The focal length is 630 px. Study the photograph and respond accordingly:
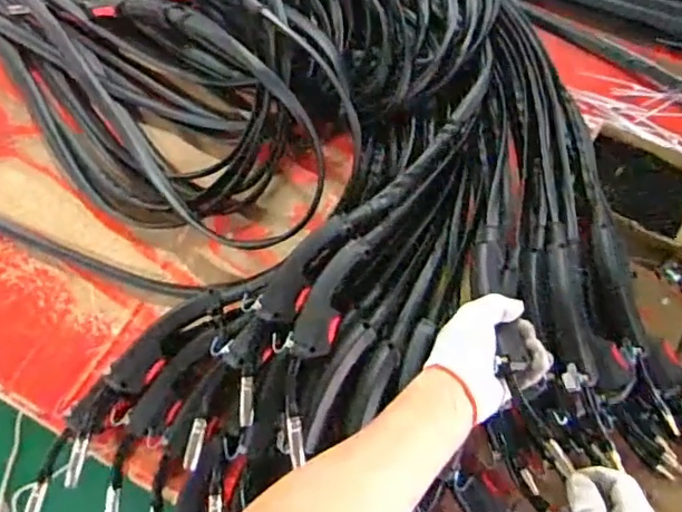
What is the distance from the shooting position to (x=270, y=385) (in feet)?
2.47

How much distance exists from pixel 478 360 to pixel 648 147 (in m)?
0.50

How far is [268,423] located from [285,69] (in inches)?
19.05

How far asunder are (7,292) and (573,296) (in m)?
0.74

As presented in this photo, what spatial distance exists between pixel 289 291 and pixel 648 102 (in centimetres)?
62.8

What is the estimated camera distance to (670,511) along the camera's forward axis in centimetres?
78.4

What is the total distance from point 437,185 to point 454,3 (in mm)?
288

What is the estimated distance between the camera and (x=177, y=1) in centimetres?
93.6

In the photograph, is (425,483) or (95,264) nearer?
(425,483)

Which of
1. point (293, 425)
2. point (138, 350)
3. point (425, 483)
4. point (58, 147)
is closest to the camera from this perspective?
point (425, 483)

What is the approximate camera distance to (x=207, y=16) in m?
0.93

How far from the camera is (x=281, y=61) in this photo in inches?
35.37

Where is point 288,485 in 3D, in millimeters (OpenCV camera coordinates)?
(-39, 172, 497)

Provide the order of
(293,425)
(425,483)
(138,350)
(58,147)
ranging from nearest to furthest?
(425,483), (293,425), (138,350), (58,147)

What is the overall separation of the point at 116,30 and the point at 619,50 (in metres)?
0.79

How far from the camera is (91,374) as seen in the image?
0.85 metres

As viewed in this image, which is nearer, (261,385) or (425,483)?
(425,483)

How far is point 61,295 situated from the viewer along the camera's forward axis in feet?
2.92

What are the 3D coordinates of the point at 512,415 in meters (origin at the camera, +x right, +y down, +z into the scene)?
(0.215, 0.196, 0.792)

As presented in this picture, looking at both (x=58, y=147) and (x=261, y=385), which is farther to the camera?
(x=58, y=147)

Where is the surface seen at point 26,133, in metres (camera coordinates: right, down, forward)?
(-0.468, -0.186, 0.956)

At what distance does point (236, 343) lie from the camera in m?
0.79

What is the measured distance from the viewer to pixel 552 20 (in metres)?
1.05
